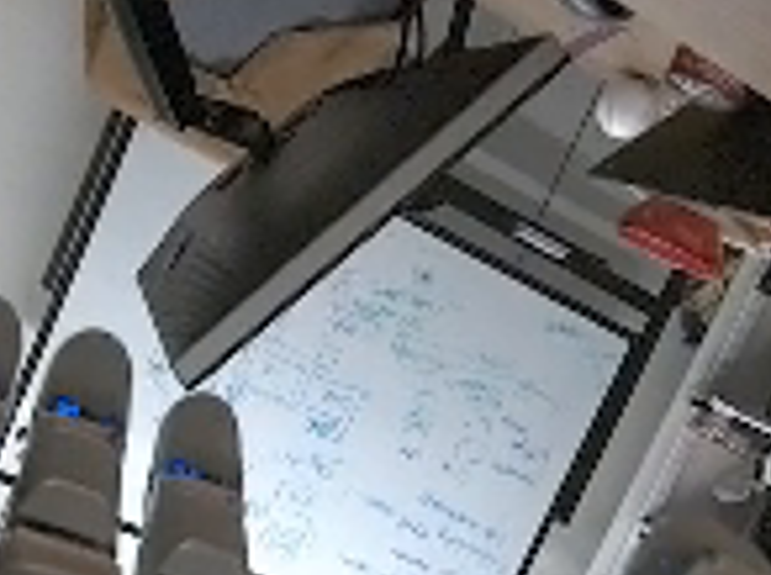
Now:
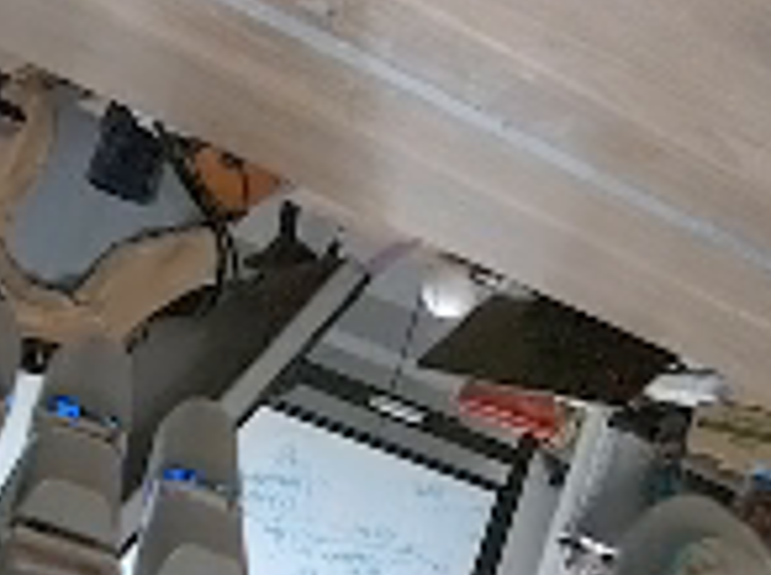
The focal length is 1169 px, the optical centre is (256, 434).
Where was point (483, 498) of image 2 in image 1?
[615, 345]
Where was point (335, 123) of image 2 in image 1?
out of view
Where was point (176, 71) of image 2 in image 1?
out of view
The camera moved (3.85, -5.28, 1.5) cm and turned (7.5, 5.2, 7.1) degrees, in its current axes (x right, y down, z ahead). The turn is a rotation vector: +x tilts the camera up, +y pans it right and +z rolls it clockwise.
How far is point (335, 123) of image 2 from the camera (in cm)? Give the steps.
In image 1: out of view, so can't triangulate
Estimated depth ≈ 60.9 cm
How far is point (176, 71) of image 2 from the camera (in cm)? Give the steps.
In image 1: out of view, so can't triangulate
Estimated depth ≈ 61.5 cm
